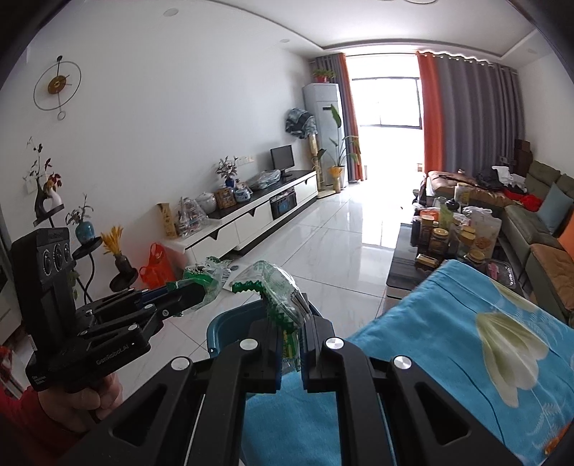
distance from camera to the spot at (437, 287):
1 ft.
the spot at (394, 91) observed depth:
9 ft.
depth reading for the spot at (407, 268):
3 ft.
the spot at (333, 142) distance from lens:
10 ft.
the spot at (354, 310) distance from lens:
4 ft.
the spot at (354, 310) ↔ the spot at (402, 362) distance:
4 ft.
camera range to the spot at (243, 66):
6 ft.
